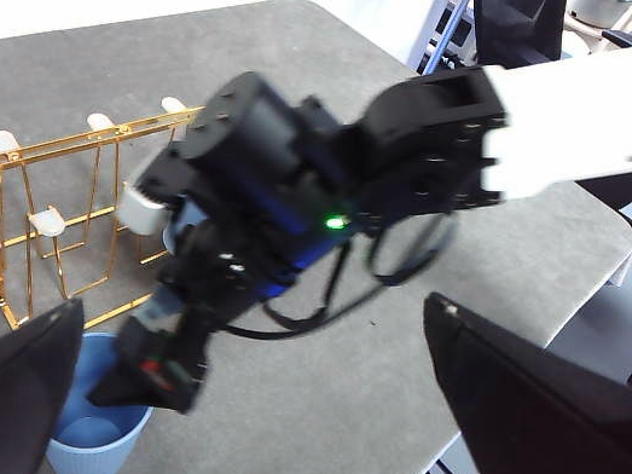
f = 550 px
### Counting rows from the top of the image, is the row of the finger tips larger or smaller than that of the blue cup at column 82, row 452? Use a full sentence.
The row number is smaller for the finger tips.

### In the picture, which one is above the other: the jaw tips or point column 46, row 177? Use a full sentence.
Point column 46, row 177 appears above the jaw tips in the picture.

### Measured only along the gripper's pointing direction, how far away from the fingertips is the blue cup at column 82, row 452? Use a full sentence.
The axial distance from the jaws to the blue cup at column 82, row 452 is 0.163m.

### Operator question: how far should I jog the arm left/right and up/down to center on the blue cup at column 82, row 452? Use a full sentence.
To aim the arm at the blue cup at column 82, row 452, jog it 0.111m to the left and 0.205m down.

